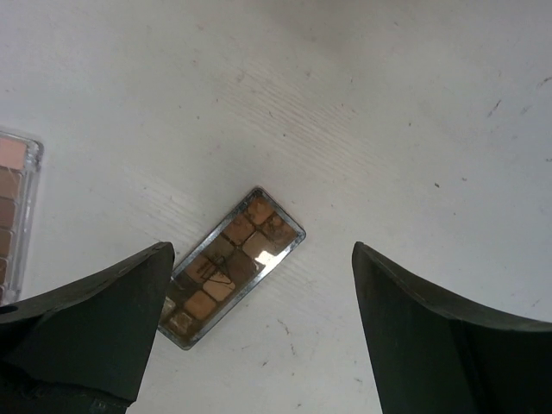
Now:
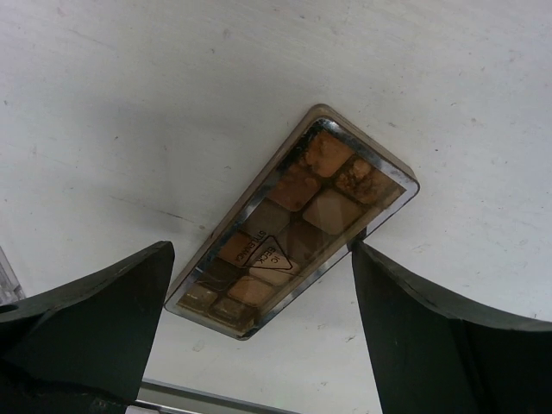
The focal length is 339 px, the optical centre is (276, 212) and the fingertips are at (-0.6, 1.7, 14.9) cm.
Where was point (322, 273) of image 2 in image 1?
[248, 291]
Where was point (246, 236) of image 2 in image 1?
[205, 257]
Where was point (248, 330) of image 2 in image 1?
[191, 341]
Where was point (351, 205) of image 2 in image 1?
[269, 244]
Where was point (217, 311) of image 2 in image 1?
[171, 324]
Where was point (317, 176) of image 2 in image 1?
[253, 223]
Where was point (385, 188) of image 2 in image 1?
[288, 235]
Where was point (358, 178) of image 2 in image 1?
[274, 227]
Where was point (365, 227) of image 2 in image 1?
[275, 258]
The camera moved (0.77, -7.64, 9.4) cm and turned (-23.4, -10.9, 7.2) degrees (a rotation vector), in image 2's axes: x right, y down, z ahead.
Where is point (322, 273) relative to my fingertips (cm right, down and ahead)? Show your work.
Same point in image 1: (248, 291)
Lens distortion: small
With the camera's turn undone = (248, 291) rotated by (23.4, 10.9, -7.2) degrees = (315, 149)
Disparity in y = 149 - 273 = -124 px
Pixels from centre = 149 - 212 = -63 px
Depth = (focal length * move down - pixels from centre * move ahead) / disparity = (339 * (-7.64) - (-63) * 9.4) / (-124) = (-2589.96 - (-592.2)) / (-124) = -1997.76 / (-124) = 16.1 cm
Right of the camera = (x - centre x) * depth / focal length = (322 - 276) * 16.1 / 339 = 2.2 cm
Down from the camera = (y - centre y) * depth / focal length = (273 - 212) * 16.1 / 339 = 2.9 cm
From the fingertips = (right, down, depth) - fingertips = (2.2, 2.9, 16.1) - (-0.6, 1.7, 14.9) = (2.8, 1.2, 1.2) cm
Between the fingers? maybe
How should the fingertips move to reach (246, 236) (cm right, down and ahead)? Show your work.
Same point in image 1: (205, 257)
Lens distortion: small
With the camera's turn undone = (205, 257) rotated by (23.4, 10.9, -7.2) degrees = (268, 121)
Disparity in y = 121 - 236 = -115 px
Pixels from centre = 121 - 212 = -91 px
Depth = (focal length * move down - pixels from centre * move ahead) / disparity = (339 * (-7.64) - (-91) * 9.4) / (-115) = (-2589.96 - (-855.4)) / (-115) = -1734.56 / (-115) = 15.1 cm
Right of the camera = (x - centre x) * depth / focal length = (246 - 276) * 15.1 / 339 = -1.3 cm
Down from the camera = (y - centre y) * depth / focal length = (236 - 212) * 15.1 / 339 = 1.1 cm
From the fingertips = (right, down, depth) - fingertips = (-1.3, 1.1, 15.1) - (-0.6, 1.7, 14.9) = (-0.7, -0.6, 0.2) cm
Between the fingers? maybe
